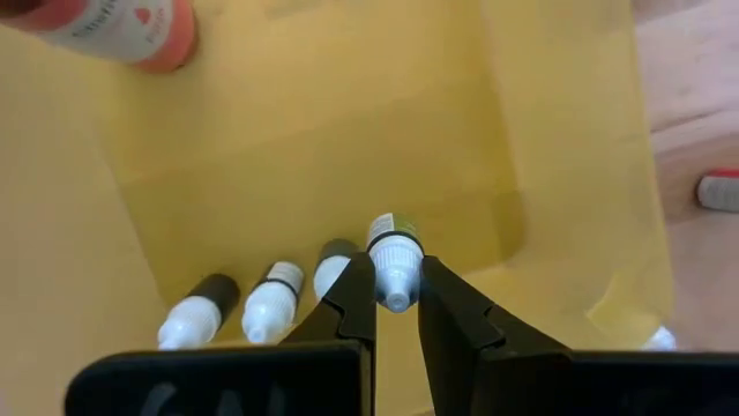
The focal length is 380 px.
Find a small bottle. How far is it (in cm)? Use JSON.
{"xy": [199, 316], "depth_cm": 12.7}
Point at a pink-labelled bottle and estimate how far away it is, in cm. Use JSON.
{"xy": [136, 32], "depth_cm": 11.0}
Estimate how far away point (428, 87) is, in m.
0.156
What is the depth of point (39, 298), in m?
0.162
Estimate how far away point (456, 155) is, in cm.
16.1
